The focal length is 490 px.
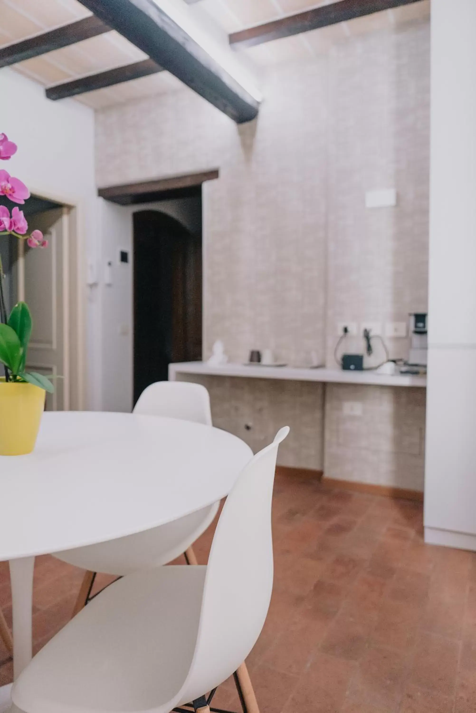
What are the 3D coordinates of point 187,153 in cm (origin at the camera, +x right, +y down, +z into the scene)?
(-41, -166, 406)

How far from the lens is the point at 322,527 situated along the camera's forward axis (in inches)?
110

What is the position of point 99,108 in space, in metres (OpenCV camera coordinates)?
(-1.27, -2.26, 4.52)

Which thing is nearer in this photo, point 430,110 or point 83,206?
point 430,110

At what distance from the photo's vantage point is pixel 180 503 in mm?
899

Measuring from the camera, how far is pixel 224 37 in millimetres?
3291

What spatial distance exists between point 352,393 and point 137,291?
10.2ft

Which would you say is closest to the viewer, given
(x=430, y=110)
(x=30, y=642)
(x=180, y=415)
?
(x=30, y=642)

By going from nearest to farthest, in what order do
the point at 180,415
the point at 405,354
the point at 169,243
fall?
the point at 180,415
the point at 405,354
the point at 169,243

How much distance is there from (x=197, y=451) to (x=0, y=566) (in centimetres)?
160

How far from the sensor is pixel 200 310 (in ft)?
20.6

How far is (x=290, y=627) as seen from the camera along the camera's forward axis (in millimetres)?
1829

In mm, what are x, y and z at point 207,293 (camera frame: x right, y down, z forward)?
(-251, -520, 4062)

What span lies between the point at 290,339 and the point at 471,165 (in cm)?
171

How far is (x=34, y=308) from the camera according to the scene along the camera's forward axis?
4656 mm

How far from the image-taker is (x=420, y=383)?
2777 millimetres

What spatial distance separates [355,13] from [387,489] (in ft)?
9.74

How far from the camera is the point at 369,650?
1694mm

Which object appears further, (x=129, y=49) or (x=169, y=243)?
(x=169, y=243)

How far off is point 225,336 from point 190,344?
7.98 ft

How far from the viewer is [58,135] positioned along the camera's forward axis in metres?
4.20

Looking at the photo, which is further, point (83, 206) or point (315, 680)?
point (83, 206)

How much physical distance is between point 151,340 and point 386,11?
412 centimetres
